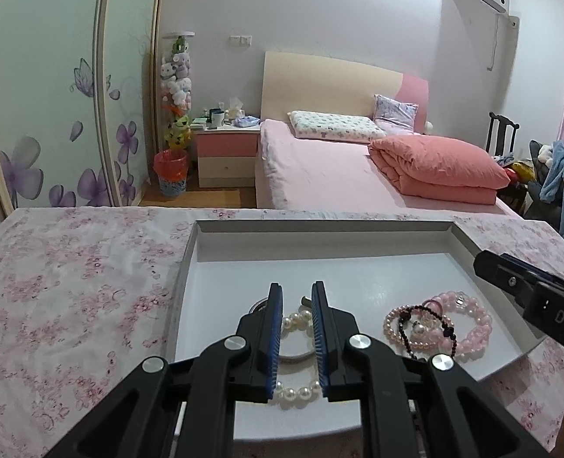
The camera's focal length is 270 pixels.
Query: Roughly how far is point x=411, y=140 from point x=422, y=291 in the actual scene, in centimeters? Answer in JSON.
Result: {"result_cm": 120.9}
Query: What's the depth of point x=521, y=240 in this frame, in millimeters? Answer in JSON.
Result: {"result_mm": 353}
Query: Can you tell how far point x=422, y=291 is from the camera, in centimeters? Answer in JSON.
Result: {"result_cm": 25.1}
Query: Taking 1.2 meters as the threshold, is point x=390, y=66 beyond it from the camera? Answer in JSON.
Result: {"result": true}
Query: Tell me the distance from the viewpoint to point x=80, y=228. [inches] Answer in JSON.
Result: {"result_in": 11.5}
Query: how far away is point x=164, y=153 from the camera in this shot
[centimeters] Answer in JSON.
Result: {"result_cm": 181.4}
